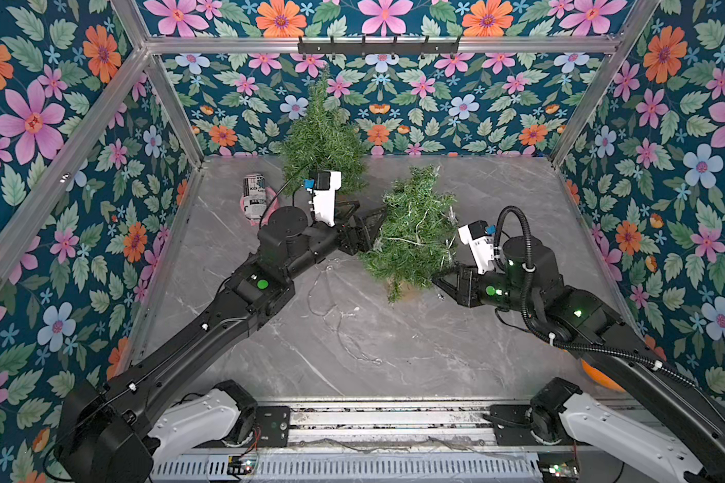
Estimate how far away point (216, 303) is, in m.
0.515
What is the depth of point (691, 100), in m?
0.771
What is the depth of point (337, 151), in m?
0.838
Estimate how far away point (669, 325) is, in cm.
83.6
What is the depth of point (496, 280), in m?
0.624
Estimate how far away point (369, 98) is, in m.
1.101
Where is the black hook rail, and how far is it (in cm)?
(394, 47), 93.3 cm
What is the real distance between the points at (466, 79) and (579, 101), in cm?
35.0
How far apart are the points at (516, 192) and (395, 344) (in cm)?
60.1
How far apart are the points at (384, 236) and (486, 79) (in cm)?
61.0
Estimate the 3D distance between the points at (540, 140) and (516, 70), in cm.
29.6
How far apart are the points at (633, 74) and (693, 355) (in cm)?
64.9
